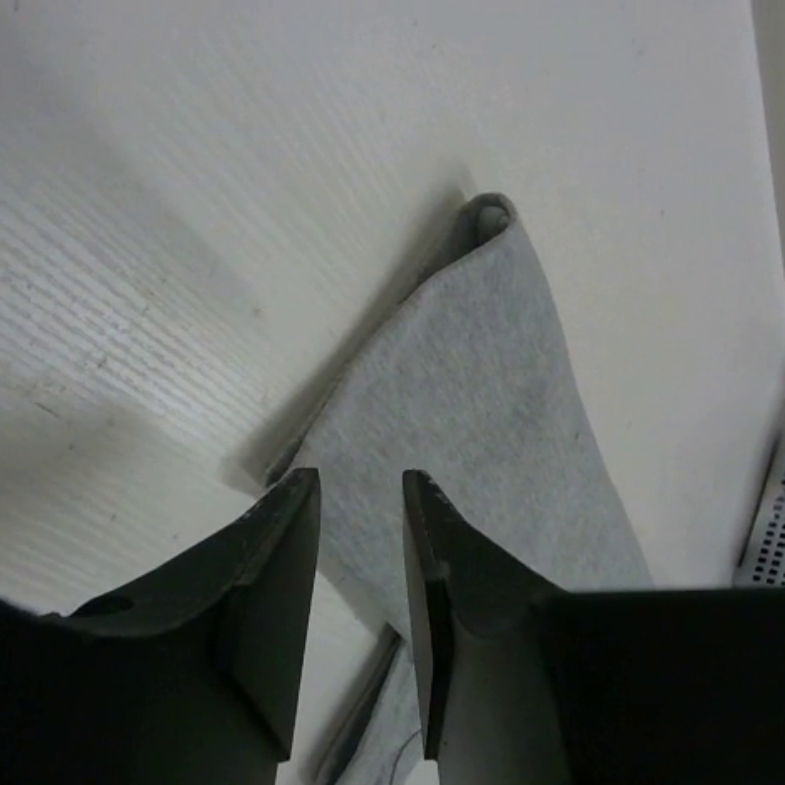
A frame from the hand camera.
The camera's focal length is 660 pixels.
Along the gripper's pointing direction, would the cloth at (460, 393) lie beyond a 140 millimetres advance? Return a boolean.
False
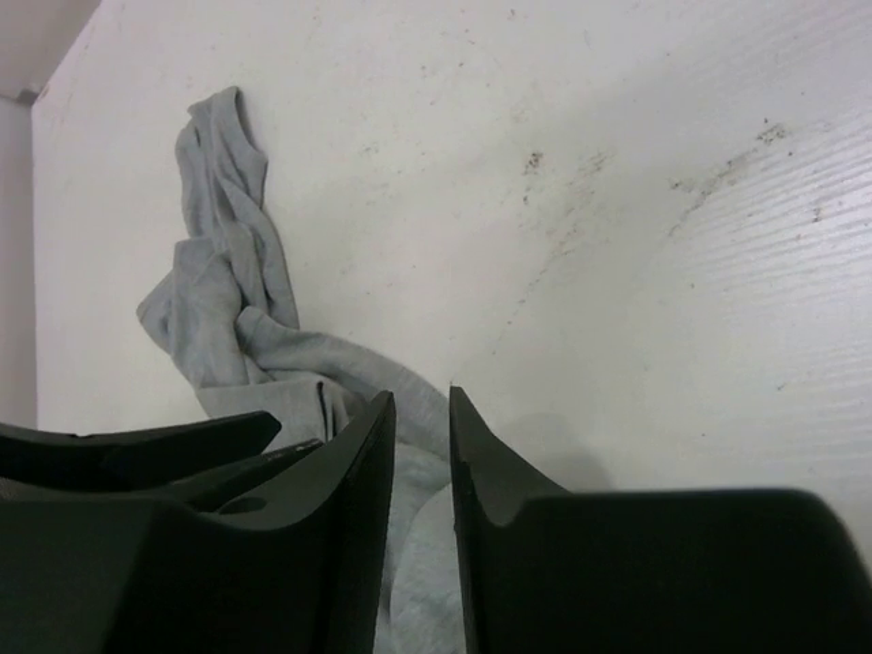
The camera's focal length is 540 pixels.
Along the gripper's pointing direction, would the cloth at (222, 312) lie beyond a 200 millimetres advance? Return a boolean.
False
